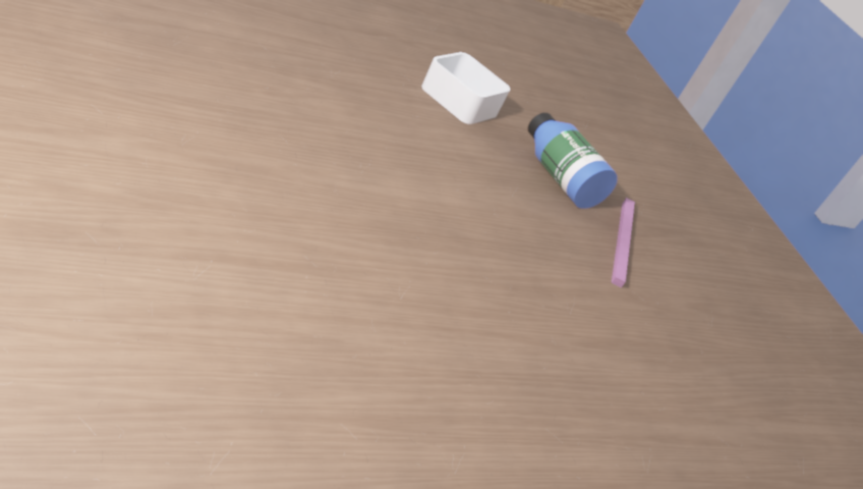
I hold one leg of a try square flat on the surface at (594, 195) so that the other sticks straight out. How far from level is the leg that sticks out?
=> 0 degrees.
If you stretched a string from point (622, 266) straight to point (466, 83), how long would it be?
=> 29.7 cm.
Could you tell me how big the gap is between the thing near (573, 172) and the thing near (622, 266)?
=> 2.4 cm.
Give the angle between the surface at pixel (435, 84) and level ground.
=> 90 degrees.
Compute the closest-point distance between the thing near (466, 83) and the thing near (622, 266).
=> 16.8 cm.
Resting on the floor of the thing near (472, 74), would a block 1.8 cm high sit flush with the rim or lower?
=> Yes.
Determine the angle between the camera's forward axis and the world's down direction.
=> 55 degrees.
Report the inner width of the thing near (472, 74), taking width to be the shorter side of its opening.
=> 5.6 cm.
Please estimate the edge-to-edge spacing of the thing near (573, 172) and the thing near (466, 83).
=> 4.4 cm.
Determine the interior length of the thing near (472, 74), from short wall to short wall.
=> 6.9 cm.
